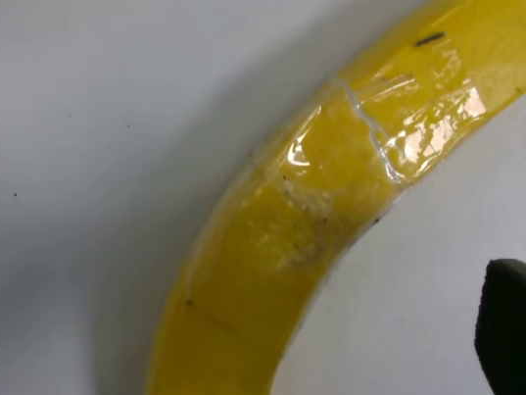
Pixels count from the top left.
**Moving forward 4 cm along where it's aimed, does the hand stay short of the yellow peel?**
no

**Estimate how far the yellow peel sits to the left or right of the gripper tips. I need it in centimetres.**
right 3.2 cm

